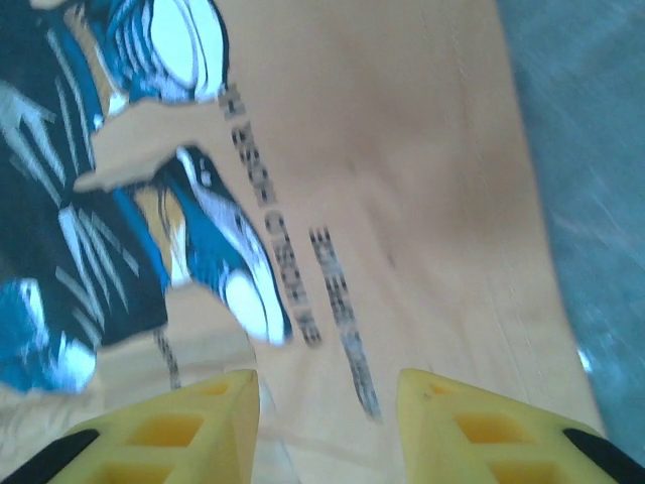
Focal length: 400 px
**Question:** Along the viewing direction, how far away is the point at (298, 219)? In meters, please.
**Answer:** 0.139 meters or so.

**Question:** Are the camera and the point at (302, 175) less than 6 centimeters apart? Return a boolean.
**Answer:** False

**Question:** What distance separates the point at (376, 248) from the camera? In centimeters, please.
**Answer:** The camera is 13.3 centimeters from the point at (376, 248).

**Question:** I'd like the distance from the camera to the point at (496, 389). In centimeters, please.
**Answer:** Looks like 13.3 centimeters.

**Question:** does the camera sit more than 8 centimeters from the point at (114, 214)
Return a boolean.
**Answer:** True

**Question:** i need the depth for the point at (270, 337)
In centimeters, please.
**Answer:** It's roughly 15.8 centimeters from the lens.

